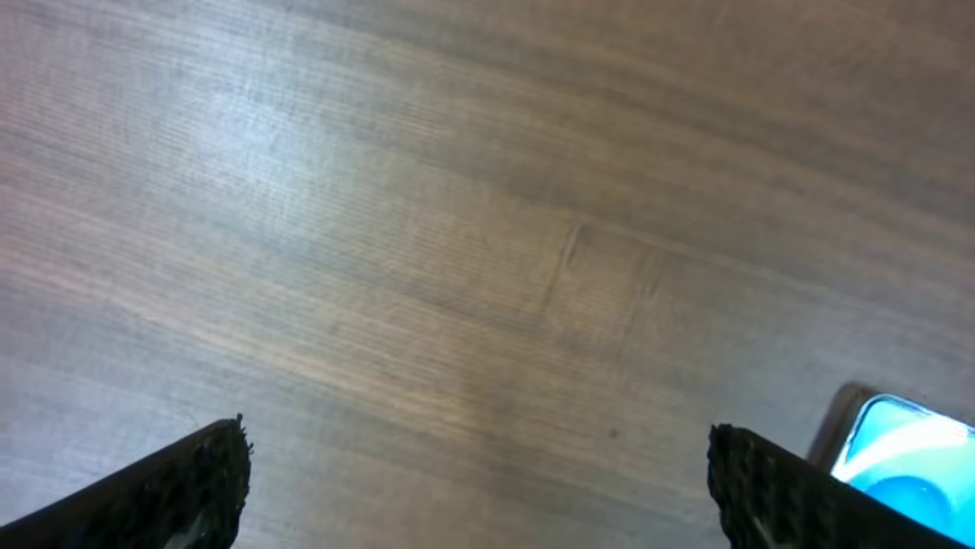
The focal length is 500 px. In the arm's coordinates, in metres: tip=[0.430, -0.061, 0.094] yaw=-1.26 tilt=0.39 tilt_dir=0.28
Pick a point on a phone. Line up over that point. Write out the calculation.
Phone: at (902, 456)
Going straight down, the gripper lands at: (481, 343)
Offset right in the picture ≈ 0.174 m
Offset up in the picture ≈ -0.044 m
Picture right, in the arm's axes = (cos(yaw), sin(yaw)) = (cos(-1.26), sin(-1.26)) = (0.306, -0.952)
Picture up, in the arm's axes = (-sin(yaw), cos(yaw)) = (0.952, 0.306)
Move = offset right × picture right + offset up × picture up = 0.174 × (0.306, -0.952) + (-0.044) × (0.952, 0.306) = (0.011, -0.179) m
Target = tip + move = (0.430, -0.061) + (0.011, -0.179) = (0.441, -0.240) m
Distance to move = √(0.011² + (-0.179)²) = 0.179 m
Lined up to begin with (within 0.02 m)? 0.179 ≥ 0.02, so no
